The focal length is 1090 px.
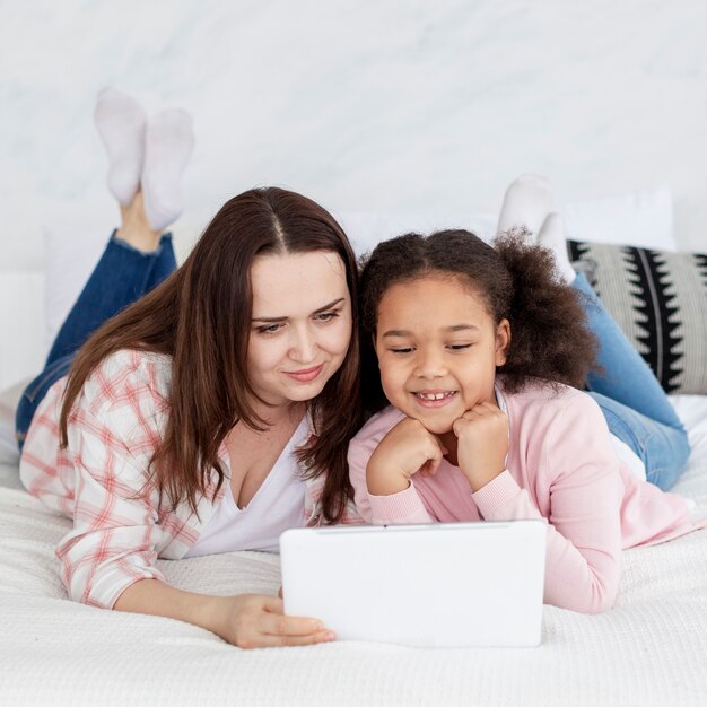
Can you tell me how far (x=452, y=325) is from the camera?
1.56 m

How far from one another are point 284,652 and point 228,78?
228cm

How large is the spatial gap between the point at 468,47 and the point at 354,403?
180cm

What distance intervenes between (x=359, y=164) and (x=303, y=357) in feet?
5.97

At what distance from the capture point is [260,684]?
1200 mm

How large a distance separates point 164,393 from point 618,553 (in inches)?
28.3

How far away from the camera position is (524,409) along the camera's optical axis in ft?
5.42

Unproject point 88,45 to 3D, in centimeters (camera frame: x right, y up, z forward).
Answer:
(-78, 91, 320)

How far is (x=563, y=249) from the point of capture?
2285 mm

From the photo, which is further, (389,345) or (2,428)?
(2,428)

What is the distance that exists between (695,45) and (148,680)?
272cm

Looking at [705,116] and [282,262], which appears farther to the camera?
[705,116]

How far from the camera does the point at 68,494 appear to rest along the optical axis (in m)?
1.95

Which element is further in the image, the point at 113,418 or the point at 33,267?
the point at 33,267

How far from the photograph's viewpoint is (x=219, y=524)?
1.78 meters

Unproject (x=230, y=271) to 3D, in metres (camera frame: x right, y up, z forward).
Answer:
(-0.18, 0.12, 1.56)

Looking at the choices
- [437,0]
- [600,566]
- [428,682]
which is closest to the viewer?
[428,682]

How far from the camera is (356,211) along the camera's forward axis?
3150 millimetres

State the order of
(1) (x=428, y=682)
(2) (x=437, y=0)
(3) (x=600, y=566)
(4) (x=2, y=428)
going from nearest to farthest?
(1) (x=428, y=682) < (3) (x=600, y=566) < (4) (x=2, y=428) < (2) (x=437, y=0)

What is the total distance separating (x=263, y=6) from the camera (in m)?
3.18

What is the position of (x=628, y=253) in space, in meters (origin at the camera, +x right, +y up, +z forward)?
(0.69, 0.25, 2.75)

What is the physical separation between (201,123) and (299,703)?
2.37m

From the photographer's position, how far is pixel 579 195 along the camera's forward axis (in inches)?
132
